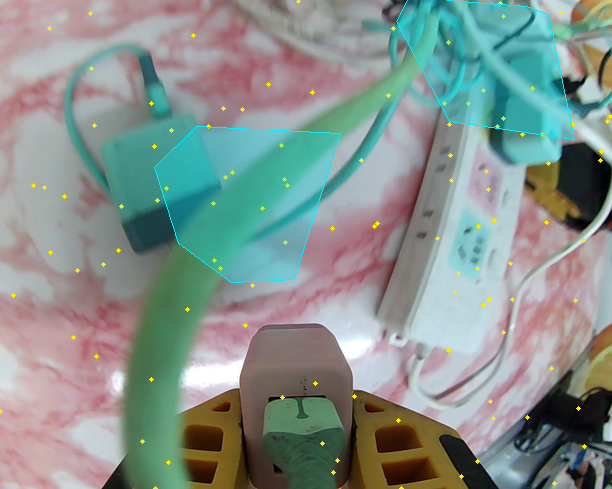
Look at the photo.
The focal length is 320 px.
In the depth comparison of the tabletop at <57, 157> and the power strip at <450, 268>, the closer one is the tabletop.
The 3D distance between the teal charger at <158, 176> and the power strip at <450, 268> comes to 14.8 centimetres.
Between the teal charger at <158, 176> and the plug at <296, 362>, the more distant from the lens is the teal charger.
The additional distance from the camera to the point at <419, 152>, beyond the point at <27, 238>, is 7.6 centimetres.
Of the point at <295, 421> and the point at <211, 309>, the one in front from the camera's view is the point at <295, 421>.
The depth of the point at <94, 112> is 11.6 centimetres.
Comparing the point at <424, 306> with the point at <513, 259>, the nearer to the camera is the point at <424, 306>.
